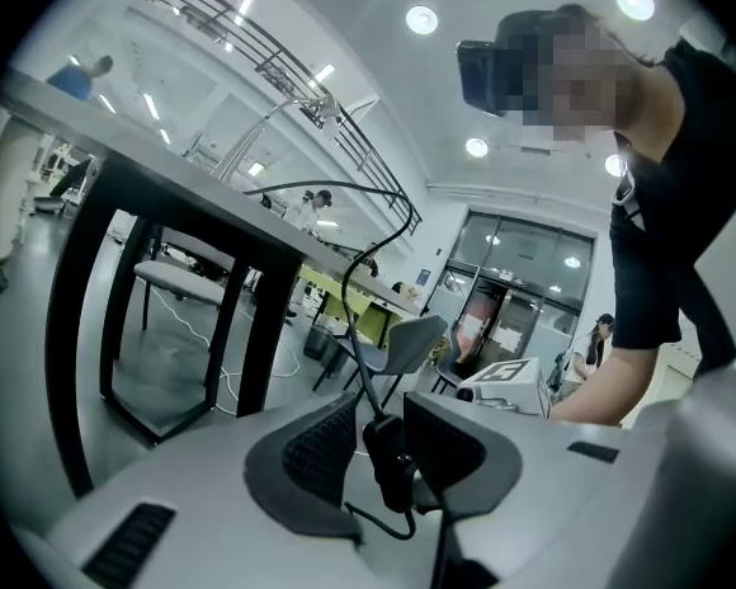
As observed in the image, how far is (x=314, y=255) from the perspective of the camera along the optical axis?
0.541 feet

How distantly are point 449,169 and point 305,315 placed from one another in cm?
559.9

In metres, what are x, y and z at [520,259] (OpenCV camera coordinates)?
(3.705, -0.888, 3.860)

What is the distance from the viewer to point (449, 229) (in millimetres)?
4927

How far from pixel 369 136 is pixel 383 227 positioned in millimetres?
2096

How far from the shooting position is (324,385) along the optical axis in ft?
4.305

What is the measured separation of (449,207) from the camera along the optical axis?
5.107 metres

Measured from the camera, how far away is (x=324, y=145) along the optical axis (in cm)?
266.8

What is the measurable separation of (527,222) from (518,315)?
254.5cm

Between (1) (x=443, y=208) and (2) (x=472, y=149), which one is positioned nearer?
(2) (x=472, y=149)

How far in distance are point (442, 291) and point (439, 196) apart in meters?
3.084

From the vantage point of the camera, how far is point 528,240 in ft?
12.653

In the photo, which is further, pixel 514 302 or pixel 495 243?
pixel 495 243

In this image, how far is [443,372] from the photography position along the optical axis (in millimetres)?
1562

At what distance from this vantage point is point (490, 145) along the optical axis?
3383 millimetres

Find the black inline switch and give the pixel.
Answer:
[390,466]

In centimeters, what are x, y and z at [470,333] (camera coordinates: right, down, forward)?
(240.6, 91.0, 412.0)

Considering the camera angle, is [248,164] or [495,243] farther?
[495,243]
